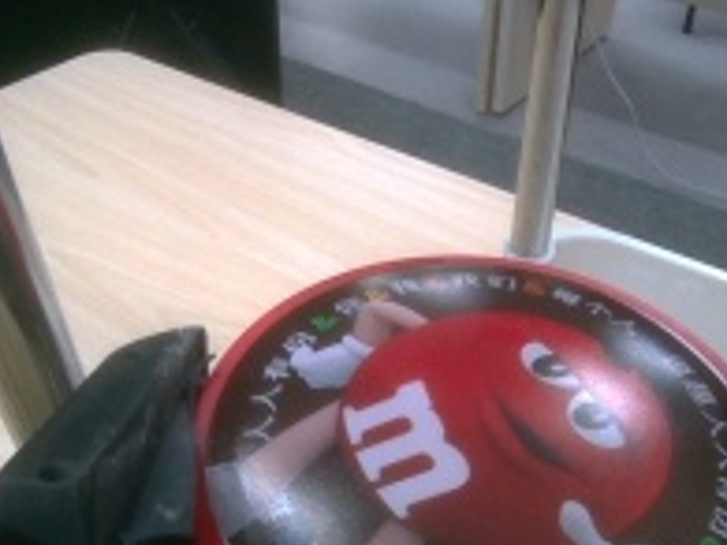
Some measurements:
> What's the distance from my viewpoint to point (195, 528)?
Roughly 7.5 cm.
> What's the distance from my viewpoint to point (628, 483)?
Roughly 7.8 cm.
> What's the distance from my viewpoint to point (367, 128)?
Roughly 160.6 cm.
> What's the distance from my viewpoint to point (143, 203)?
Roughly 41.4 cm.
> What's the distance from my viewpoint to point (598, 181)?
Roughly 149.2 cm.
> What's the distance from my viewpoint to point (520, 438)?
Roughly 8.0 cm.
